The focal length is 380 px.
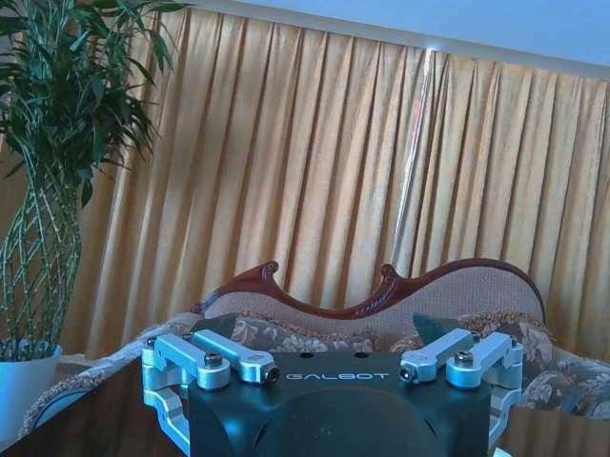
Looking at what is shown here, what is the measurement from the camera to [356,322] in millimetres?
1758

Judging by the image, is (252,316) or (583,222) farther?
(583,222)

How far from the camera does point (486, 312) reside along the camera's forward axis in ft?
5.32

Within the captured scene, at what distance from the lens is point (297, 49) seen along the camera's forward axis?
2361mm

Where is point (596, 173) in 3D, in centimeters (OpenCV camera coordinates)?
(188.1, -38.9, 241.0)

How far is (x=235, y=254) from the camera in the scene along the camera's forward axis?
2.36m

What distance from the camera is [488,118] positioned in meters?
2.42

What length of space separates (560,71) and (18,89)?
2.98 metres

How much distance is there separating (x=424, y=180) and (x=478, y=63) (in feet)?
2.81

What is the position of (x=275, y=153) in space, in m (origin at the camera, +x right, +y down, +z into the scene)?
(-0.188, -0.501, 2.354)

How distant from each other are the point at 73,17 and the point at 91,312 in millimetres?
1610

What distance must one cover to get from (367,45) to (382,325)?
1.74m

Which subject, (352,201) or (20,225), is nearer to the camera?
(20,225)

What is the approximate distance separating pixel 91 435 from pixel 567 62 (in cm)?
284.4

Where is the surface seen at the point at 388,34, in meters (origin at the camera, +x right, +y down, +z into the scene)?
(0.510, -1.232, 2.305)

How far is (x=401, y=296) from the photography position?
1.83m

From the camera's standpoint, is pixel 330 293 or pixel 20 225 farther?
pixel 330 293

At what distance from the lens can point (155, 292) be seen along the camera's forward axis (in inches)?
91.90

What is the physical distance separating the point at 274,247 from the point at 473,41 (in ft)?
5.44

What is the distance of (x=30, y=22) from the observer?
1524mm

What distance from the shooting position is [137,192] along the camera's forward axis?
2.33 metres
